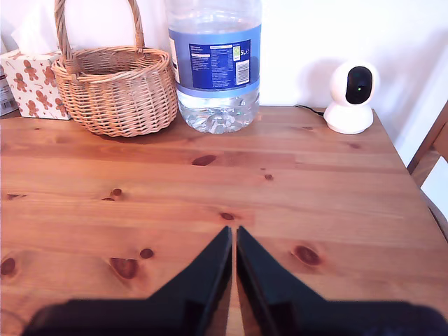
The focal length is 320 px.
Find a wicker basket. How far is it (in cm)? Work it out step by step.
Position in the image: (117, 90)
Opposite edges: (52, 68), (170, 68)
Size in the image = 170 - 52 = 118 px
Physical size ≈ 19.5 cm
Depth = focal length × physical size / size in the image = 320 × 19.5 / 118 = 52.9 cm
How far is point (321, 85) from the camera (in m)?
0.638
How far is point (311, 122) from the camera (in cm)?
61.0
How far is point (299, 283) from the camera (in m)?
0.087
